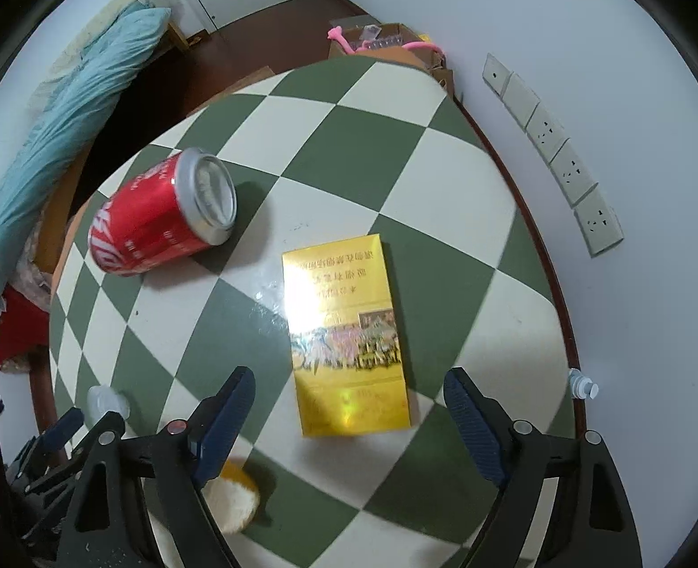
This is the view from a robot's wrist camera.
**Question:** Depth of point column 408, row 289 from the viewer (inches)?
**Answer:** 5.8 inches.

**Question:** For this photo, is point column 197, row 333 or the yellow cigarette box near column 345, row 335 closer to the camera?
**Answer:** The yellow cigarette box near column 345, row 335.

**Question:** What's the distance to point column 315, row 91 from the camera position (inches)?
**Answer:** 7.8 inches.

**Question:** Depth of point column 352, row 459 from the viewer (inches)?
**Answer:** 5.1 inches.

